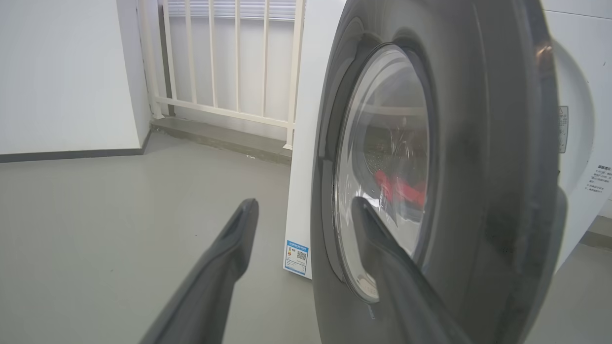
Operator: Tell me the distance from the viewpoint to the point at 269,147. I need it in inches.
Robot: The point at 269,147 sits about 58.7 in away.
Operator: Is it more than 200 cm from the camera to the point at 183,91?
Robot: no
